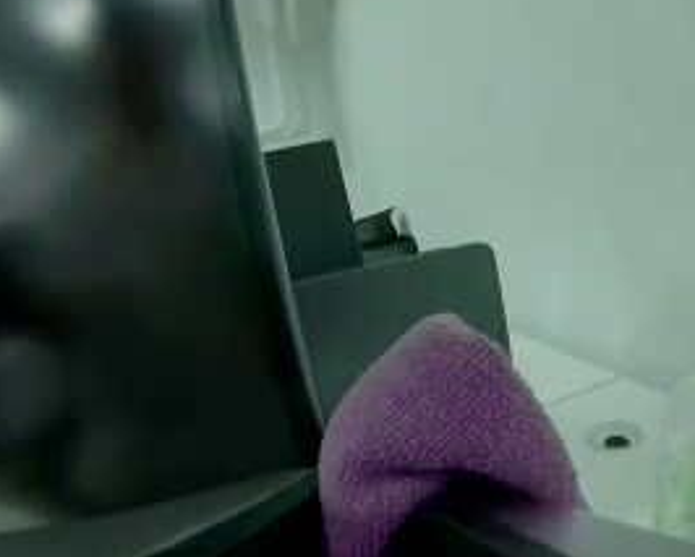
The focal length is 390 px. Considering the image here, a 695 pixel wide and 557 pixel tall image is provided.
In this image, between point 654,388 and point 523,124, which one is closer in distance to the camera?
point 654,388

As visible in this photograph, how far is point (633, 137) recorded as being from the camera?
486 millimetres

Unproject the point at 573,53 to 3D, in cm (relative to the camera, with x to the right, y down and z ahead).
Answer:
(37.9, -38.1, 55.4)

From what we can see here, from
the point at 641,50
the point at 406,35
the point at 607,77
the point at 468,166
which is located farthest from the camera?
the point at 406,35

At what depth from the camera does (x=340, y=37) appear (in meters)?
2.58

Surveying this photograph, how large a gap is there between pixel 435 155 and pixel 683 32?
1034 mm

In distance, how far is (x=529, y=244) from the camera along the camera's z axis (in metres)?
0.86

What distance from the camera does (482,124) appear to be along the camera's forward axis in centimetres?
96.1

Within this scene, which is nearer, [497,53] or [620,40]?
[620,40]

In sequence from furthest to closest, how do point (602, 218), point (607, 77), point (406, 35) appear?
point (406, 35) → point (602, 218) → point (607, 77)

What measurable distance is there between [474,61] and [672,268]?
70.4 cm

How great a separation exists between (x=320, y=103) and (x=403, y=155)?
192.7 centimetres

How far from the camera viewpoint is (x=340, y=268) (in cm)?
65.2

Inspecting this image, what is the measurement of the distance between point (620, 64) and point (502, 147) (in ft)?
1.41

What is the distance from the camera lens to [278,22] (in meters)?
2.77

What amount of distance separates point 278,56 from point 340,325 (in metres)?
3.12

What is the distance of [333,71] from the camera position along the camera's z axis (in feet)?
10.53

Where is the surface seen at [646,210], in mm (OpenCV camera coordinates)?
(447, -103, 497)

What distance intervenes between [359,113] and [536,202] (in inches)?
79.84

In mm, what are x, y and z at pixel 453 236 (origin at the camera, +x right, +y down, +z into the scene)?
(377, -150, 1365)

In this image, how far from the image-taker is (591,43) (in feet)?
1.66

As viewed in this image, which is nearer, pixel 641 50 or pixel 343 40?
pixel 641 50

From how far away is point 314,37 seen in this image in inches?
126.20
